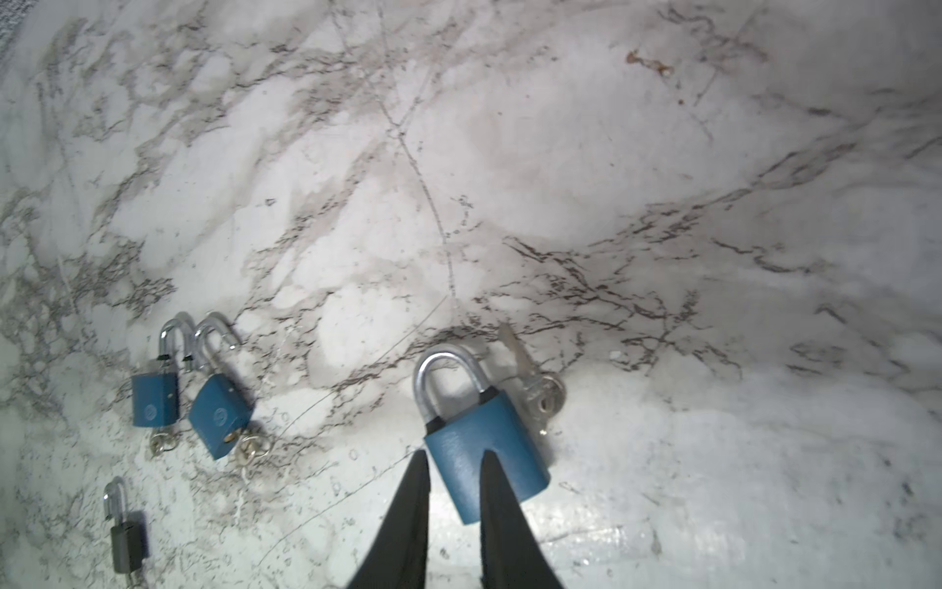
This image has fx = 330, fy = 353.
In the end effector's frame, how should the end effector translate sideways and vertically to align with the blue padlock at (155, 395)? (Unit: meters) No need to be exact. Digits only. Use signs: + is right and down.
(-0.21, 0.08)
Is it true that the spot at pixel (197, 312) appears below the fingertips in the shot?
no
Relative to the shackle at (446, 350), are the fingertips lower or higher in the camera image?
lower
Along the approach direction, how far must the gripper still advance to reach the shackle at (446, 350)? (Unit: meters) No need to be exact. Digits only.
0.06
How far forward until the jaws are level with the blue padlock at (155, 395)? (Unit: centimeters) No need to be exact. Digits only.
11
